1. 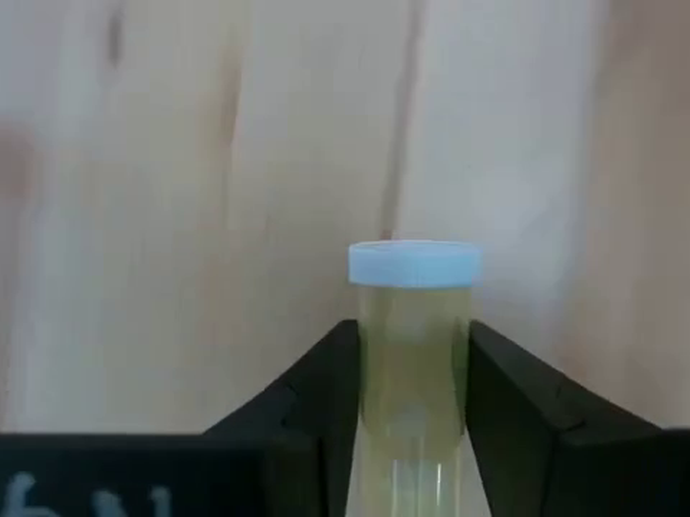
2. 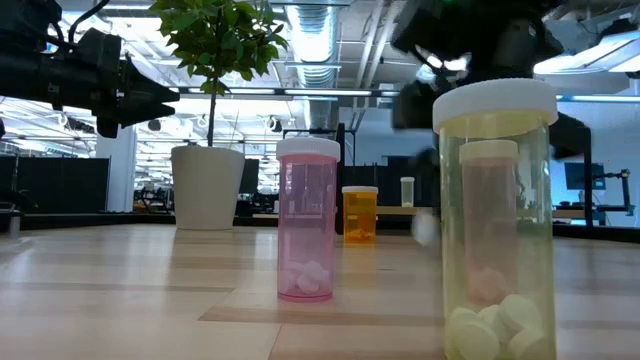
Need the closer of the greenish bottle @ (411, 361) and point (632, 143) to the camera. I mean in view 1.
The greenish bottle @ (411, 361).
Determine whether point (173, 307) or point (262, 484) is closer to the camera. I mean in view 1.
Point (262, 484).
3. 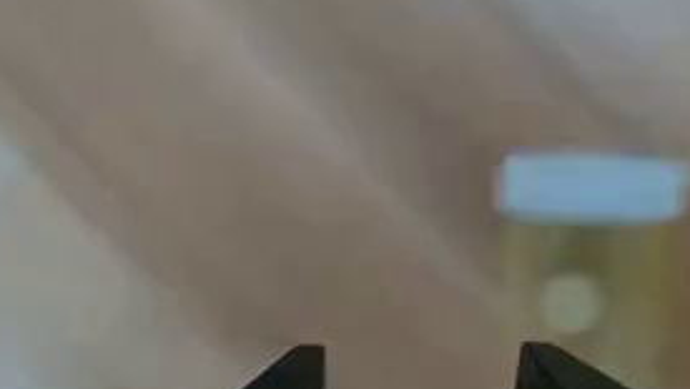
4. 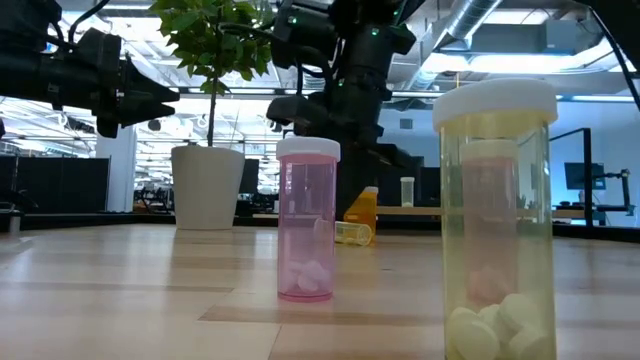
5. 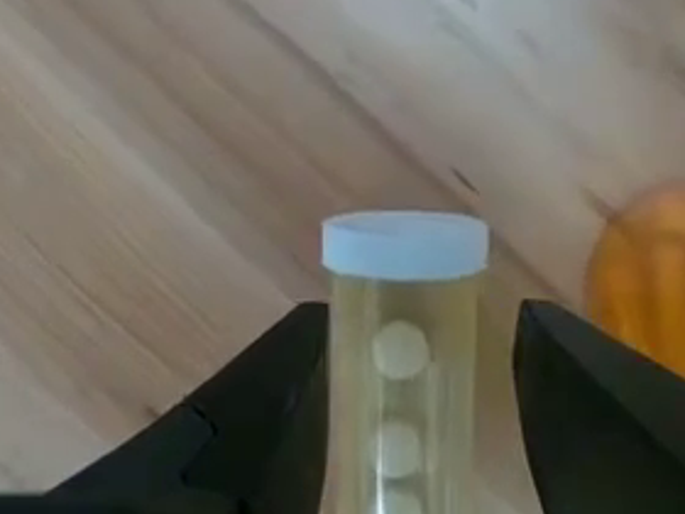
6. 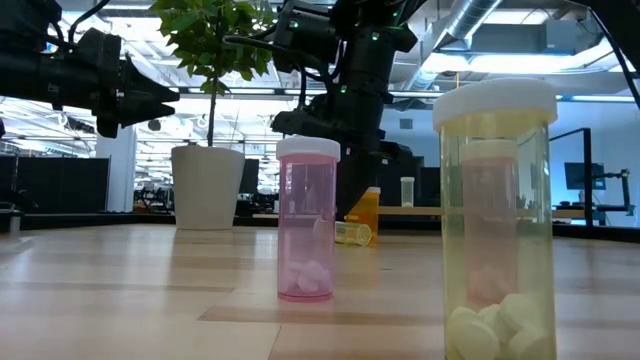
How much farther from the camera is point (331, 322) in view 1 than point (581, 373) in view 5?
33mm.
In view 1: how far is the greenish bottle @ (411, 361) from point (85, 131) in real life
~101mm.
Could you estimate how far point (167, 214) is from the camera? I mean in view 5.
~140mm.
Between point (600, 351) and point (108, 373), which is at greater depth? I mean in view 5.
Point (108, 373).
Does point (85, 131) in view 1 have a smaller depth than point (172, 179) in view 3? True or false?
True.
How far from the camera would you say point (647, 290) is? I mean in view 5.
~122mm.
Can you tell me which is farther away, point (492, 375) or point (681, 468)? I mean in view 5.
Point (492, 375).
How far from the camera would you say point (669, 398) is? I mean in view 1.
~109mm.
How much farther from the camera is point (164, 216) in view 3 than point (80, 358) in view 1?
22mm.
